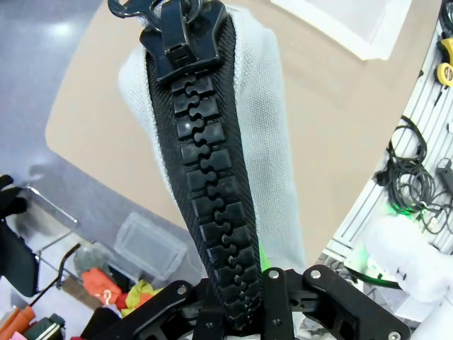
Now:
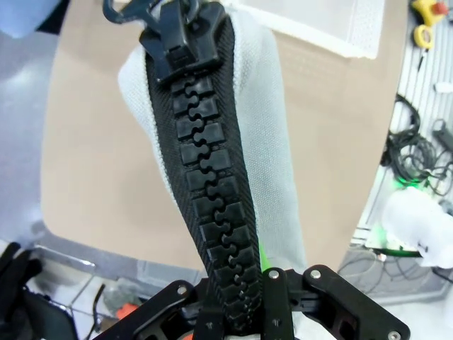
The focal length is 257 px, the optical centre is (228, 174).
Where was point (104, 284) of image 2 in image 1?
[80, 243]
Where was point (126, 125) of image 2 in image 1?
hidden
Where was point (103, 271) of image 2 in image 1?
[83, 231]
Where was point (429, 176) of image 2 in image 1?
[424, 209]
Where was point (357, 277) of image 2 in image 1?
hidden
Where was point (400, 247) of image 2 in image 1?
[379, 275]
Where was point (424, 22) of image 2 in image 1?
[449, 61]
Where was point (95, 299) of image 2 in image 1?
[66, 255]
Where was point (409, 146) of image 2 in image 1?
[410, 176]
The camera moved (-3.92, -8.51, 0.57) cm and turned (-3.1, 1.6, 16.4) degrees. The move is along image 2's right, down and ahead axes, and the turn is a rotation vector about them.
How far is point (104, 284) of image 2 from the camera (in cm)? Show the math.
Same point in image 1: (80, 243)
Lens distortion: too large to triangulate
Depth ≈ 149.3 cm
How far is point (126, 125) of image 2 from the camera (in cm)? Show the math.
Same point in image 1: hidden, so can't triangulate
Depth ≈ 37.2 cm
